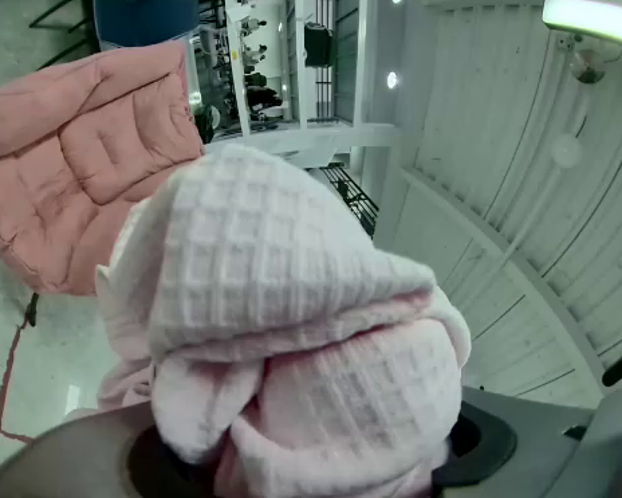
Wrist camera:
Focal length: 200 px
In this picture, how far from the camera is the cloth at (290, 344)? In meters, please. Return JSON.
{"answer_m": 0.05}
Can you tell how far the point at (452, 275) is from the camera? In meters, please. Return JSON.
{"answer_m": 1.89}
Camera-wise, the point at (503, 293) or the point at (394, 216), which is closer? Return JSON.
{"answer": "point at (503, 293)"}
